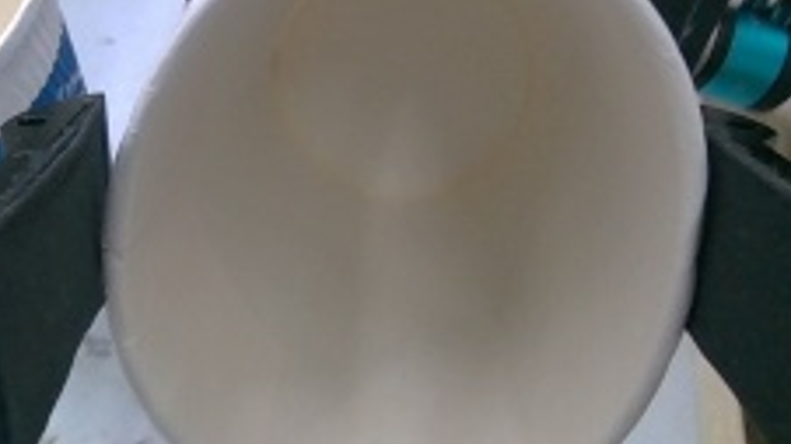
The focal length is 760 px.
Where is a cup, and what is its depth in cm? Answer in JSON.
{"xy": [407, 183], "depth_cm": 13.8}
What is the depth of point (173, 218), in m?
0.10
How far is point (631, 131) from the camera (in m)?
0.09
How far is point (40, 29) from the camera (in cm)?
17.1
